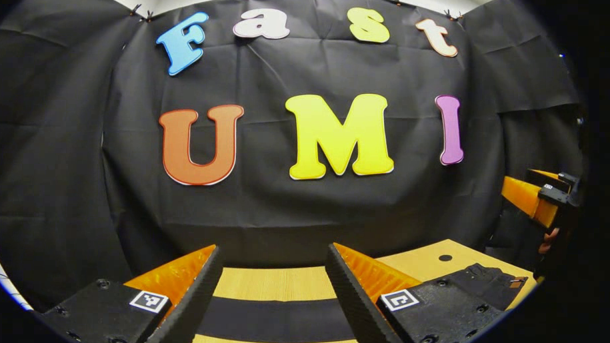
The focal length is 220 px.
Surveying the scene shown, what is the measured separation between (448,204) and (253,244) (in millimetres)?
844

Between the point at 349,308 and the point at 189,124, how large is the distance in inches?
28.71

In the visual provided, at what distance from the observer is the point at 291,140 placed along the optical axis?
0.679 meters

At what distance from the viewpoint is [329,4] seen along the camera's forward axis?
66.0 centimetres

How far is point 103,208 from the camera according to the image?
0.501 m

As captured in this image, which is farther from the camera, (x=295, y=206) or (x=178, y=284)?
(x=295, y=206)

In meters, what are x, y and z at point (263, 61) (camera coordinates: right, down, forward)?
(-0.136, -0.441, 0.651)

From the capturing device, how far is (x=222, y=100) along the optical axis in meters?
0.646

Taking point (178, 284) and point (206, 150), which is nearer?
point (178, 284)

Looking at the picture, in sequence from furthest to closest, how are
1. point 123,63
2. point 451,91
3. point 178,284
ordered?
1. point 451,91
2. point 123,63
3. point 178,284

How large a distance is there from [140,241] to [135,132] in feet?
1.582

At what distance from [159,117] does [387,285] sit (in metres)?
0.831

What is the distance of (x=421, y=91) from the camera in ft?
2.406

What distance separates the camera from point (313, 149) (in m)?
0.685

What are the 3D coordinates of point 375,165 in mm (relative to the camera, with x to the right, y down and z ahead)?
(247, -22, 721)

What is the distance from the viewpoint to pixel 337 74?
68.3 centimetres

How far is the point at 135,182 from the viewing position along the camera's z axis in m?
0.595

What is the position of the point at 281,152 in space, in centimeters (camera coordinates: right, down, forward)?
(-7.6, -7.0, 67.6)

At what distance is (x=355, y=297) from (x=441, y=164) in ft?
2.903

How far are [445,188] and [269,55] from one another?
93.2 centimetres

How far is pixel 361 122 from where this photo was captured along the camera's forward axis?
0.700 metres

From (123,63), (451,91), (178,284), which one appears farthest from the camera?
(451,91)

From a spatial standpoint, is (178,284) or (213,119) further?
(213,119)
